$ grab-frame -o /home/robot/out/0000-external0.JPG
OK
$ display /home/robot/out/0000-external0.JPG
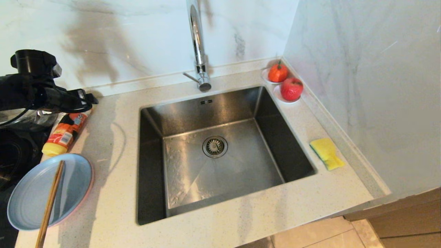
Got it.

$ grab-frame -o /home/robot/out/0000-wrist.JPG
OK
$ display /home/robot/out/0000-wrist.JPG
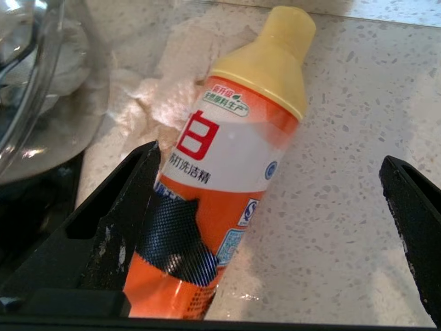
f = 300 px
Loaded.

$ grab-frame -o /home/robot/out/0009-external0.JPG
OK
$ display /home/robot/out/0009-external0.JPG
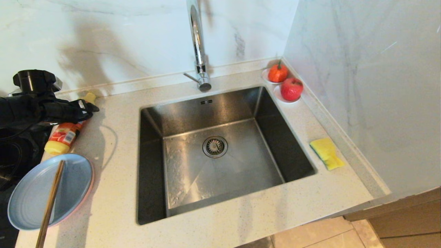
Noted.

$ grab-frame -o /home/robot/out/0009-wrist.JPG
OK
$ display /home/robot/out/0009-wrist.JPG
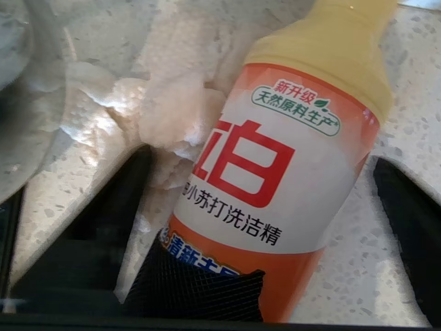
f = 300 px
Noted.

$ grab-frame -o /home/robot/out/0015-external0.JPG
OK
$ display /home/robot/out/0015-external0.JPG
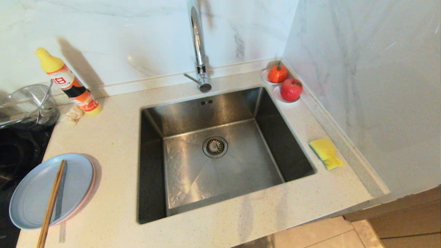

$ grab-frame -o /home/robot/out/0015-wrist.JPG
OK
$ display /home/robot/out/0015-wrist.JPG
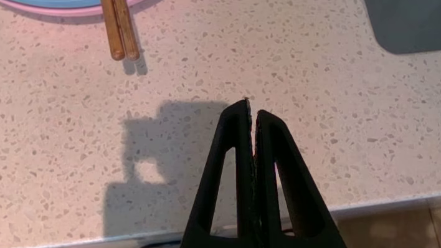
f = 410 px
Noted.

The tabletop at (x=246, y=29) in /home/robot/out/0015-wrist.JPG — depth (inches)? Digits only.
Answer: 12
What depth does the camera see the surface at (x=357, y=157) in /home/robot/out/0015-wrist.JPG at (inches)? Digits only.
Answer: 10
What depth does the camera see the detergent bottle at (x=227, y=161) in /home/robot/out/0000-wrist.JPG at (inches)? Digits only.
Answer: 5
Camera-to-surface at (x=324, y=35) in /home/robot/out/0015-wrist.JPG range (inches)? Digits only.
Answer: 12
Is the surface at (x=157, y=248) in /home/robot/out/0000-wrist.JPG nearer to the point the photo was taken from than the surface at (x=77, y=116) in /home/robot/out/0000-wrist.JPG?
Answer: Yes.
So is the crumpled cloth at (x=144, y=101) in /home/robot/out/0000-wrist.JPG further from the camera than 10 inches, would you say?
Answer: No.
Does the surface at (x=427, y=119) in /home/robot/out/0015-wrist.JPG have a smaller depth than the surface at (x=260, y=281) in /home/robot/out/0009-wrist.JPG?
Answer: No.
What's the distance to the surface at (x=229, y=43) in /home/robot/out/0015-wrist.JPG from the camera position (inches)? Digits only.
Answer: 11
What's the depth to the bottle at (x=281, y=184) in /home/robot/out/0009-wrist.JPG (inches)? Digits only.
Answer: 3
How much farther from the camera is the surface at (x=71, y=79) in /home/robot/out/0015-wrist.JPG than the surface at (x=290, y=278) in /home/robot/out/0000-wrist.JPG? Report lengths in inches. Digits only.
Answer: 3
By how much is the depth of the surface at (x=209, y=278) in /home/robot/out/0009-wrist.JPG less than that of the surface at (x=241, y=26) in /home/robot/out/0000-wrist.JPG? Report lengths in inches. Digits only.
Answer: 5
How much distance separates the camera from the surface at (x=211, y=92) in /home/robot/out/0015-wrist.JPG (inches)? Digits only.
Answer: 11
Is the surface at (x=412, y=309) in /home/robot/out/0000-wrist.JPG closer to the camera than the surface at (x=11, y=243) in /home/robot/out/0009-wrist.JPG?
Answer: No.
